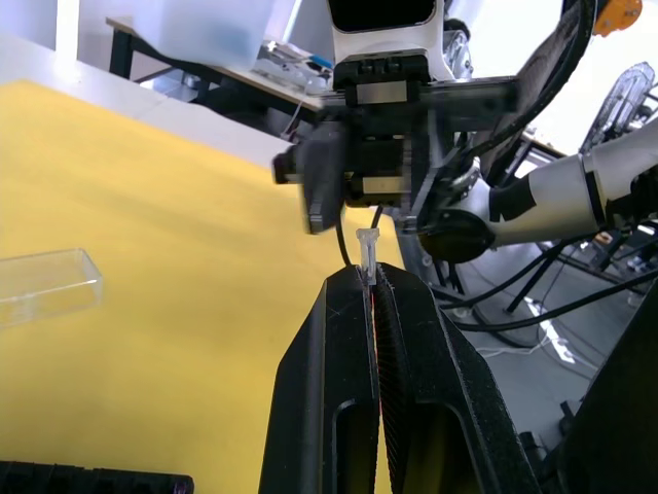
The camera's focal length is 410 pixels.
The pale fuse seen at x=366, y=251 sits 9.8 cm from the camera.
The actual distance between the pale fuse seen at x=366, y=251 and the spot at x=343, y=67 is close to 12.3 cm.
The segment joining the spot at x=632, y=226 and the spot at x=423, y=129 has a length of 25.3 cm.
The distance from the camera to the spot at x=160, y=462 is 17.6 cm.
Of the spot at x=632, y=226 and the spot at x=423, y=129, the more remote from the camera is the spot at x=632, y=226.
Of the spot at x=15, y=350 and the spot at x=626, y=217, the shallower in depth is the spot at x=15, y=350.
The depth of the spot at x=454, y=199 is 32.9 cm.
